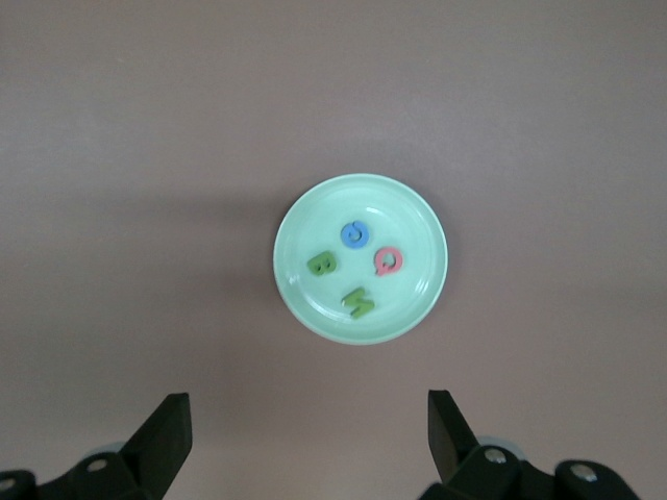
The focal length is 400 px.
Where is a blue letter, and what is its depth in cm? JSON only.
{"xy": [356, 235], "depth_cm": 47.3}
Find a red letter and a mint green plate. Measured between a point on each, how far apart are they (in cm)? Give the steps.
Red letter: pixel (387, 259), depth ≈ 47.6 cm
Mint green plate: pixel (418, 209), depth ≈ 45.5 cm
Offset across the image ≈ 6.6 cm
Depth offset = 47.6 − 45.5 = 2.1 cm
Straight-line distance = √(offset across the image² + depth offset²) = √(6.6² + 2.1²) = 6.9 cm
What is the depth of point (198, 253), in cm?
48.9
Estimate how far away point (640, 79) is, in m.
0.432
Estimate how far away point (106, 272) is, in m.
0.498
